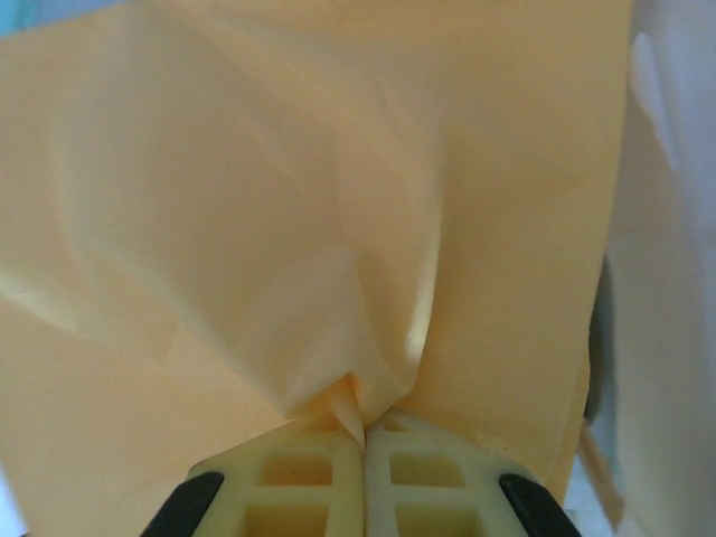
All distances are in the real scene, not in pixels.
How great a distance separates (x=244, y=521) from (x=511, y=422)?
6.8 cm

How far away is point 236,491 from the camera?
2.35 inches

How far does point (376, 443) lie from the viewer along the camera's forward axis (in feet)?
0.24

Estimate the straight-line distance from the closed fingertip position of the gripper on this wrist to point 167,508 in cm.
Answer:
4.6

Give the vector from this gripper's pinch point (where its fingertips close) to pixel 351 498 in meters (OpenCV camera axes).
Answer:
(-0.002, -0.003, -0.035)

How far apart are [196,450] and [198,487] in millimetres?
75

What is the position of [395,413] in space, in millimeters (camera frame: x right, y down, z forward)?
(8, 28, 84)

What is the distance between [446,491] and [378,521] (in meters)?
0.01

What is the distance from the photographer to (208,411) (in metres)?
0.13

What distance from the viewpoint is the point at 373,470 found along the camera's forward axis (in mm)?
65

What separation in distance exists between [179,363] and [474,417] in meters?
0.09

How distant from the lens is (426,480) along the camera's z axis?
7.2 centimetres

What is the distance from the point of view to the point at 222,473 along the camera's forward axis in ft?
0.21

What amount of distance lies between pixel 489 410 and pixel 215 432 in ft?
0.25

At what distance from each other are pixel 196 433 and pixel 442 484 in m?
0.09

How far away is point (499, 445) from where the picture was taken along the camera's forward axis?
101 millimetres

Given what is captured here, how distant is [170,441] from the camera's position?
0.436 ft

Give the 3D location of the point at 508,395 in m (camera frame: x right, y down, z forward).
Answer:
(0.036, 0.030, 0.103)

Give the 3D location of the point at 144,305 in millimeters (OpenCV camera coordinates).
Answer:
(-66, 12, 138)

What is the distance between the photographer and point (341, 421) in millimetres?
79
